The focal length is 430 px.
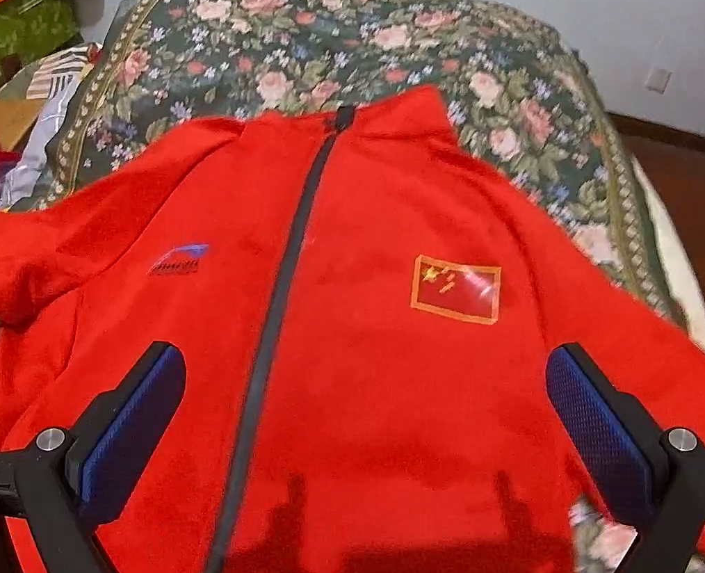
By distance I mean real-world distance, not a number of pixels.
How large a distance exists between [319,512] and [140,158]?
0.366 m

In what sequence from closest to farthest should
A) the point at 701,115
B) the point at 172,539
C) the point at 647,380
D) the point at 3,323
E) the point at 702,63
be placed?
the point at 172,539 → the point at 647,380 → the point at 3,323 → the point at 702,63 → the point at 701,115

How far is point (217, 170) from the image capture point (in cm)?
36.9

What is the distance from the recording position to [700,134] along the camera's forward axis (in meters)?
1.254

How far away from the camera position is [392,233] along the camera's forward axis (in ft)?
0.966

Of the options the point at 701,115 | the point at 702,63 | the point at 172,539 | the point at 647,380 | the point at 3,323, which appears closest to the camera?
the point at 172,539

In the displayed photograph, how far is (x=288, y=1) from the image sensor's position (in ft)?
1.730

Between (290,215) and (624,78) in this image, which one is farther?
(624,78)

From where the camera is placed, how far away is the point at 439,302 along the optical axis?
0.889 ft

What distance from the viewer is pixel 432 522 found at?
8.02 inches

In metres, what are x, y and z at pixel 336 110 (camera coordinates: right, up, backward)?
(-0.018, 0.189, -0.436)

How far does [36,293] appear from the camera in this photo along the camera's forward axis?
31.1cm

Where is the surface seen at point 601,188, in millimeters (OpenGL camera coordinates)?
(277, 101, -410)

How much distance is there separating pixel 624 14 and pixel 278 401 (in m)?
1.515

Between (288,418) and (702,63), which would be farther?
(702,63)

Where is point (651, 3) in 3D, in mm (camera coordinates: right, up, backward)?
(992, 886, -918)

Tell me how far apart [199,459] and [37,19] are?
1.661 metres

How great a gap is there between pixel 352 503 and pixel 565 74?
0.594 meters

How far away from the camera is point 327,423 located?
23.4cm

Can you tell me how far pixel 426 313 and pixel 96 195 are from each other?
1.087ft

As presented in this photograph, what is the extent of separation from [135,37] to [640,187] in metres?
0.688

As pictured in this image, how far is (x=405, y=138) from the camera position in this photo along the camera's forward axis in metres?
0.365

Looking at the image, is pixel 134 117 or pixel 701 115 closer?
pixel 134 117
